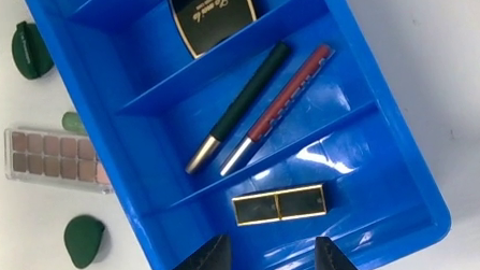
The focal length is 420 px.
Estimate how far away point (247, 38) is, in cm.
29.5
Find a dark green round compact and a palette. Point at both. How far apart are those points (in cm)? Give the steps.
Dark green round compact: pixel (33, 61), depth ≈ 39.8 cm
Palette: pixel (59, 158), depth ≈ 40.9 cm
Gap across the image ≈ 9.4 cm
Depth gap = 40.9 − 39.8 = 1.1 cm
Distance = √(gap across the image² + depth gap²) = √(9.4² + 1.1²) = 9.5 cm
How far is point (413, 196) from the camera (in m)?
0.315
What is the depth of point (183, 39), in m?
0.334
